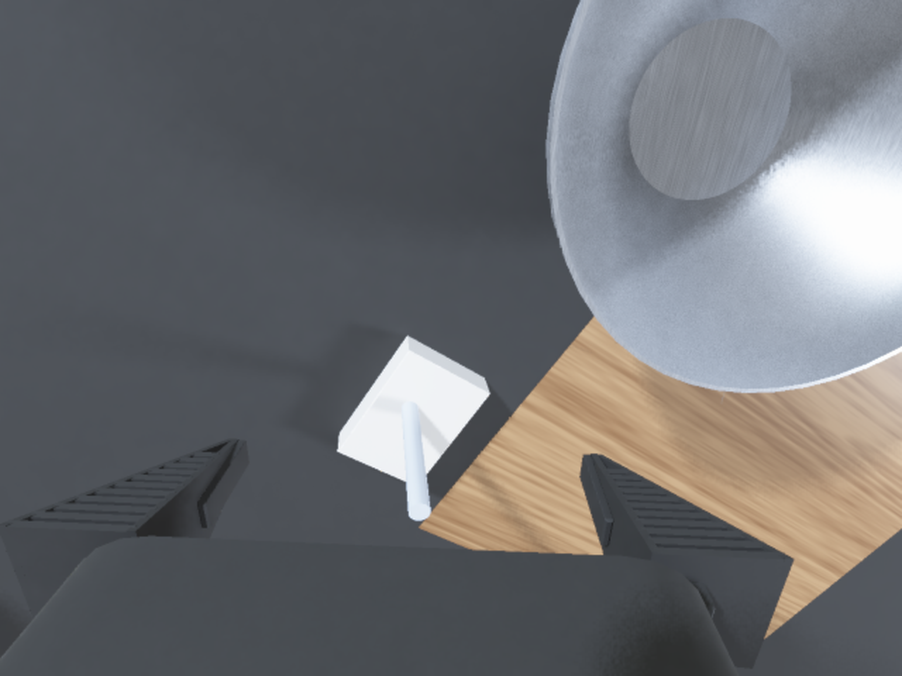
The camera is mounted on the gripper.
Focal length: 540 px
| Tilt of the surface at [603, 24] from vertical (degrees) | 38° |
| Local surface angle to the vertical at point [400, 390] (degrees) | 90° |
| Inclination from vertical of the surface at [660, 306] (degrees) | 36° |
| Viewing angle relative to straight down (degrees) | 27° |
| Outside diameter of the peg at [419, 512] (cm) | 0.8 cm |
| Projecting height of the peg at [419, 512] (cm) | 6.4 cm |
